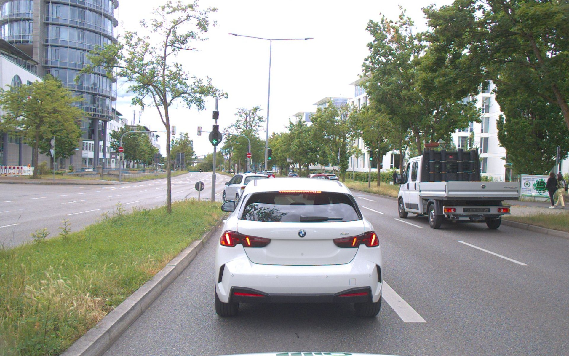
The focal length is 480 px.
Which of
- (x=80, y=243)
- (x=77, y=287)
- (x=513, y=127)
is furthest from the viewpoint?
(x=513, y=127)

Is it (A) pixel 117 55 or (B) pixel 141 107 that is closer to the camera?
(A) pixel 117 55

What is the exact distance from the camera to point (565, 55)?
1693cm

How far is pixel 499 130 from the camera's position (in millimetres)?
31245

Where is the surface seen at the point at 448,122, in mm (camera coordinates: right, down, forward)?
(9948, -3115, 29889)

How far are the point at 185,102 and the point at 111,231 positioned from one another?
5190mm

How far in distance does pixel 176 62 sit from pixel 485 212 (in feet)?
31.1

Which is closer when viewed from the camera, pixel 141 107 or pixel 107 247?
pixel 107 247

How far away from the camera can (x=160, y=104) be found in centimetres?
1412

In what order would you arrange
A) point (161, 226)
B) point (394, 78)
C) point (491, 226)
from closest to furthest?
1. point (161, 226)
2. point (491, 226)
3. point (394, 78)

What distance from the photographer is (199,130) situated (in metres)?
56.2

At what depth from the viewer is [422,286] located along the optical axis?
22.2 feet

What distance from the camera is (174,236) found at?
31.7 feet

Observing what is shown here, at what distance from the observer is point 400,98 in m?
31.9

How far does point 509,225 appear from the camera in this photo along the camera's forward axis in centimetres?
1357

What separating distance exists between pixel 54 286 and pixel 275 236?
7.60 feet

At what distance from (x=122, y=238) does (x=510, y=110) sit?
2817 centimetres

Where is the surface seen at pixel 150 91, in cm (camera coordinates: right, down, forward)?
(-396, -227, 1363)

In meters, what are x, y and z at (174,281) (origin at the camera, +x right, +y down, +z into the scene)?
(-1.62, 1.43, 6.74)

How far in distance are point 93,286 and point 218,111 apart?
16.1 m

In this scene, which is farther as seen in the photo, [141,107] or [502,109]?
[502,109]

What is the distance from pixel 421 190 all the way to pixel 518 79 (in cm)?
489

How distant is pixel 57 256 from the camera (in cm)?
718
